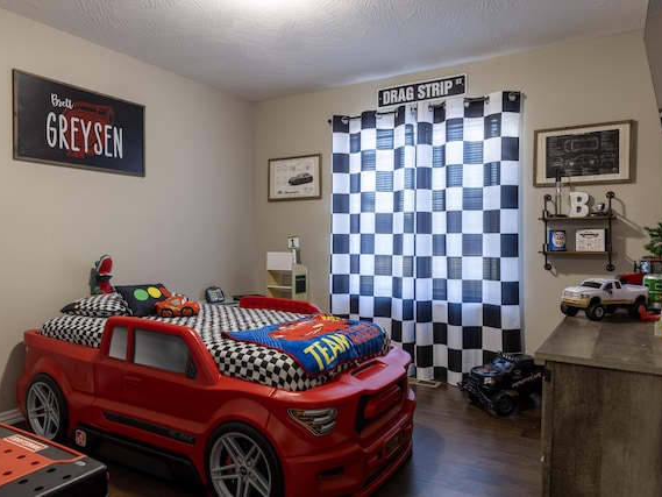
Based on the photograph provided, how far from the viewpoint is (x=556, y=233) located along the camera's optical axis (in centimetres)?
331

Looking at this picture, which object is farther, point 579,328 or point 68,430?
point 68,430

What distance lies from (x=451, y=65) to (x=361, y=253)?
1714 mm

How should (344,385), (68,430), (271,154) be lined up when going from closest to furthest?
(344,385) < (68,430) < (271,154)

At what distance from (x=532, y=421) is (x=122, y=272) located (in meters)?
3.03

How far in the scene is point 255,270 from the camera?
4.76 m

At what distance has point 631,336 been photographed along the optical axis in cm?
158

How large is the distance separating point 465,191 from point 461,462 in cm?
203

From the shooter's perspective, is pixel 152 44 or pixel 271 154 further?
pixel 271 154

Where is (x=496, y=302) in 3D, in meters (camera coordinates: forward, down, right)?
(3.51, 0.41, 1.26)

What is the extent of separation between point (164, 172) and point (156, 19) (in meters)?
1.26

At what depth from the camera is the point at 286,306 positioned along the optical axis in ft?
10.0

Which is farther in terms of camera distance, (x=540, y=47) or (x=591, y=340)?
(x=540, y=47)

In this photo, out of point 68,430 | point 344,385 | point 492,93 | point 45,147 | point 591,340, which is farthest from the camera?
point 492,93

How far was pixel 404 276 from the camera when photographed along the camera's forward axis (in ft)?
12.6

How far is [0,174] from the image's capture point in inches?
109

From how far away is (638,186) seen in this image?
10.3ft

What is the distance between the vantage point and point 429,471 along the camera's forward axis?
2.26 metres

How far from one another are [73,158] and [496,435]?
3279 millimetres

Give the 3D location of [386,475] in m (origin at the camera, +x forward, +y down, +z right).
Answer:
(2.08, 1.03, 0.25)

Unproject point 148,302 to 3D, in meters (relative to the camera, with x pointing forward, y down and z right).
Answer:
(3.09, 0.36, -1.24)

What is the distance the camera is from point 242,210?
4622mm

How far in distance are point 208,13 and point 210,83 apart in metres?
1.38
